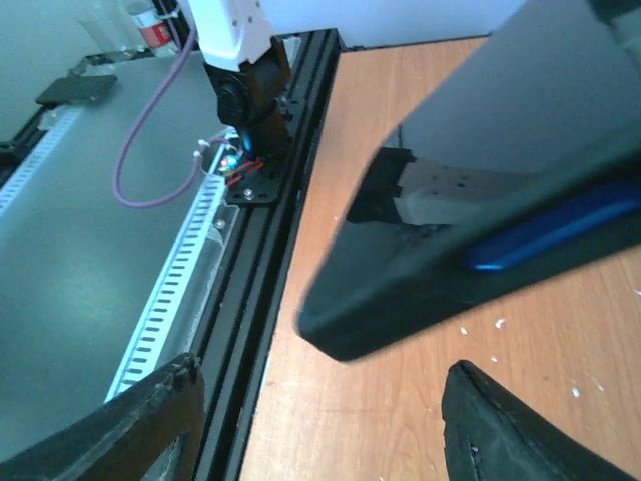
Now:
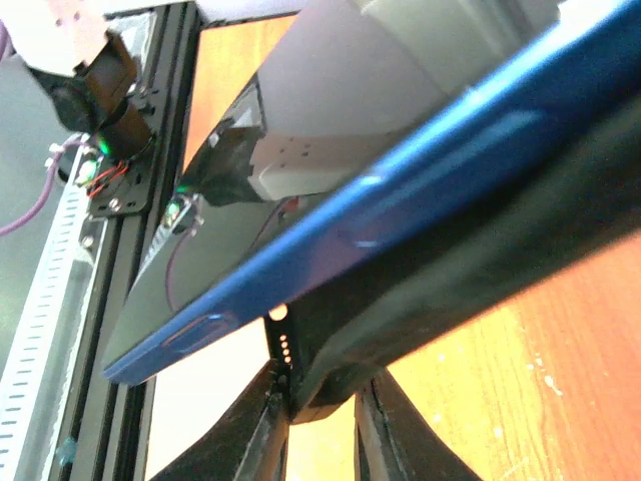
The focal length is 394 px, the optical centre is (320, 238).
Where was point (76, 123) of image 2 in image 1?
[230, 118]
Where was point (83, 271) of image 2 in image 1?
[213, 249]
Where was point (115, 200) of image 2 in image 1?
[249, 191]
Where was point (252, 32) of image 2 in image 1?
[389, 56]
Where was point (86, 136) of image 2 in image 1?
[231, 134]
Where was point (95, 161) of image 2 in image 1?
[236, 156]
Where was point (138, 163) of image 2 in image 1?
[273, 162]
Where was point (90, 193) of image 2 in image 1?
[228, 183]
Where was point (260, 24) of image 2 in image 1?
[397, 50]
